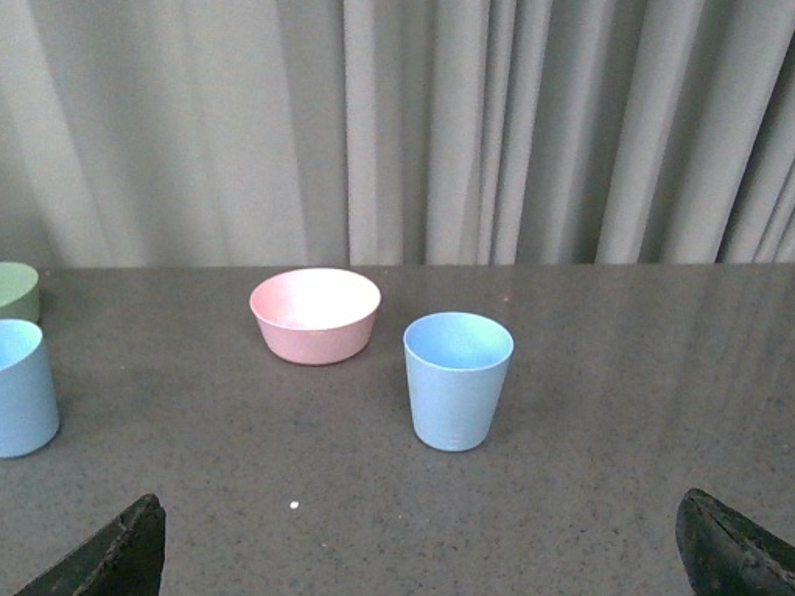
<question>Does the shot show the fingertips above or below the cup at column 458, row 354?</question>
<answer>below</answer>
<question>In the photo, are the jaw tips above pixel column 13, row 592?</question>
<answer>yes</answer>
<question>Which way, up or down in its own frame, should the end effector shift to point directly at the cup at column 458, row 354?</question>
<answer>down</answer>
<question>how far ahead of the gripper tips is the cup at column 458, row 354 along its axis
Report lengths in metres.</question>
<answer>around 0.343 m</answer>
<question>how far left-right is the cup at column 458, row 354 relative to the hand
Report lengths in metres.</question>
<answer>right 0.060 m</answer>
